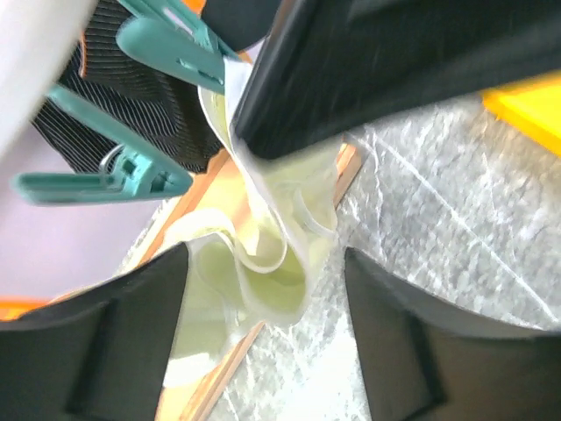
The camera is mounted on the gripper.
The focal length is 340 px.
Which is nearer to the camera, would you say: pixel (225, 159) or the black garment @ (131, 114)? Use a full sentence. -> Looking at pixel (225, 159) and the black garment @ (131, 114), the camera sits closer to the black garment @ (131, 114).
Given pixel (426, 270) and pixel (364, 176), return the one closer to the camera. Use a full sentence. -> From the camera's viewpoint, the closer of pixel (426, 270) and pixel (364, 176) is pixel (426, 270).
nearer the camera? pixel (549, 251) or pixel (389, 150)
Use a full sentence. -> Looking at pixel (549, 251) and pixel (389, 150), the camera sits closer to pixel (549, 251).
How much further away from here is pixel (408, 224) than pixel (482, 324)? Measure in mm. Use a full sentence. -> Compared with pixel (482, 324), pixel (408, 224) is farther from the lens by 412 millimeters.
